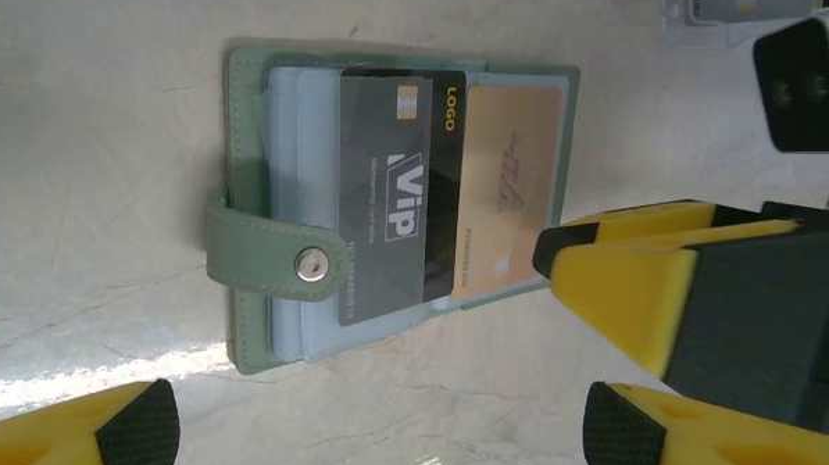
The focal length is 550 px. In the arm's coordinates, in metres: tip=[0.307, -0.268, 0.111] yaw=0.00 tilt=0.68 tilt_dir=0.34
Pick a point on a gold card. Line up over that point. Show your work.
Gold card: pixel (513, 121)
Going straight down, the gripper lands at: (213, 282)
Error right in the image: about 0.127 m
Error up in the image: about 0.037 m
Image right, in the arm's axes = (cos(yaw), sin(yaw)) = (cos(0.00), sin(0.00)) = (1.000, 0.000)
Image up, in the arm's axes = (-sin(yaw), cos(yaw)) = (0.000, 1.000)
Move = error right * image right + error up * image up = 0.127 * (1.000, 0.000) + 0.037 * (0.000, 1.000) = (0.127, 0.037) m
New position = tip + move = (0.307, -0.268) + (0.127, 0.037) = (0.434, -0.231) m
Length of the move = sqrt(0.127^2 + 0.037^2) = 0.132 m
Lined up already (within 0.02 m)? 0.132 >= 0.02, so no
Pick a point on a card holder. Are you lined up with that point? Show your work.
Card holder: pixel (253, 251)
Going straight down, the gripper lands at: (213, 282)
Error right in the image: about 0.009 m
Error up in the image: about 0.009 m
Image right, in the arm's axes = (cos(yaw), sin(yaw)) = (cos(0.00), sin(0.00)) = (1.000, 0.000)
Image up, in the arm's axes = (-sin(yaw), cos(yaw)) = (0.000, 1.000)
Move = error right * image right + error up * image up = 0.009 * (1.000, 0.000) + 0.009 * (0.000, 1.000) = (0.009, 0.009) m
New position = tip + move = (0.307, -0.268) + (0.009, 0.009) = (0.316, -0.259) m
Length of the move = sqrt(0.009^2 + 0.009^2) = 0.013 m
Lined up (within 0.02 m)? 0.013 < 0.02, so yes
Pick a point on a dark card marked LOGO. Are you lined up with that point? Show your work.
Dark card marked LOGO: pixel (404, 196)
Going straight down, the gripper lands at: (213, 282)
Error right in the image: about 0.071 m
Error up in the image: about 0.014 m
Image right, in the arm's axes = (cos(yaw), sin(yaw)) = (cos(0.00), sin(0.00)) = (1.000, 0.000)
Image up, in the arm's axes = (-sin(yaw), cos(yaw)) = (0.000, 1.000)
Move = error right * image right + error up * image up = 0.071 * (1.000, 0.000) + 0.014 * (0.000, 1.000) = (0.071, 0.014) m
New position = tip + move = (0.307, -0.268) + (0.071, 0.014) = (0.378, -0.254) m
Length of the move = sqrt(0.071^2 + 0.014^2) = 0.072 m
Lined up (within 0.02 m)? 0.072 >= 0.02, so no
